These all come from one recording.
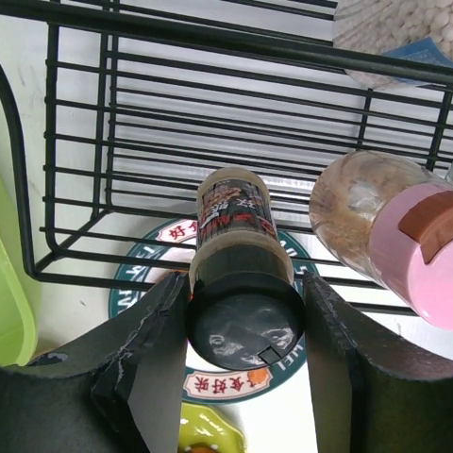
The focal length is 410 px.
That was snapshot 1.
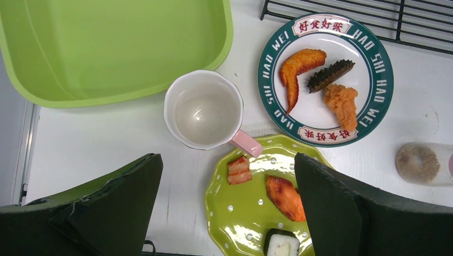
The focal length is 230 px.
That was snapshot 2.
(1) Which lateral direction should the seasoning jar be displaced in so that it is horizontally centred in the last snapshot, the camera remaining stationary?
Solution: left
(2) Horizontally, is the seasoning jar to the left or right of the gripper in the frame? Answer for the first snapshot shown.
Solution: right
